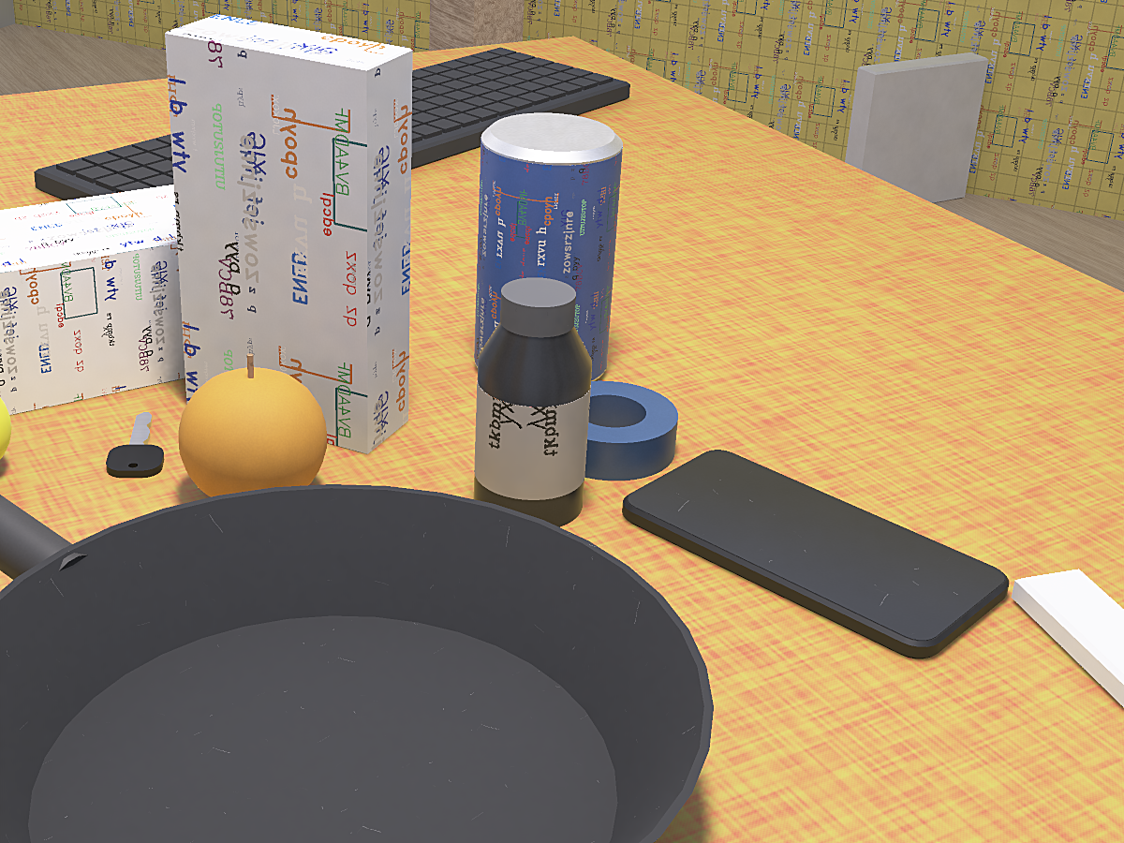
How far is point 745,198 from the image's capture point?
105.5 centimetres

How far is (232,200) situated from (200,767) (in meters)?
0.269

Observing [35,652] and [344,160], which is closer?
[35,652]

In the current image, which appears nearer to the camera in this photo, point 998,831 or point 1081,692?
point 998,831

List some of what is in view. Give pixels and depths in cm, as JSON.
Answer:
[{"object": "key", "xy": [136, 453], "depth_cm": 71.1}]

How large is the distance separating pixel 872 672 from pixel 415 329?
0.341 meters

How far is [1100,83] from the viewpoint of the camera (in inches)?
128.40

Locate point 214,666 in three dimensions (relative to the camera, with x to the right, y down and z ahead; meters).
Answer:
(-0.123, 0.087, 0.578)

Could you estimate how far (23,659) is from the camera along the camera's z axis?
538 millimetres

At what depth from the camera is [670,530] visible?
67.2 cm

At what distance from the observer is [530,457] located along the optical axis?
66.2 centimetres

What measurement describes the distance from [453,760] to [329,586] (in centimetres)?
10.0

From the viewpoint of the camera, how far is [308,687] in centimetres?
57.1

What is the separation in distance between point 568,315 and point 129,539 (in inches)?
7.46

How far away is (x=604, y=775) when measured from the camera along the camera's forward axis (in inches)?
21.16

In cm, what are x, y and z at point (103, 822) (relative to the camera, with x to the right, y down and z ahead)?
(-14.1, 12.4, 50.5)

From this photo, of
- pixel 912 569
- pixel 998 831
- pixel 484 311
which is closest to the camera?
pixel 998 831

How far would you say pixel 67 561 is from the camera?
1.841ft
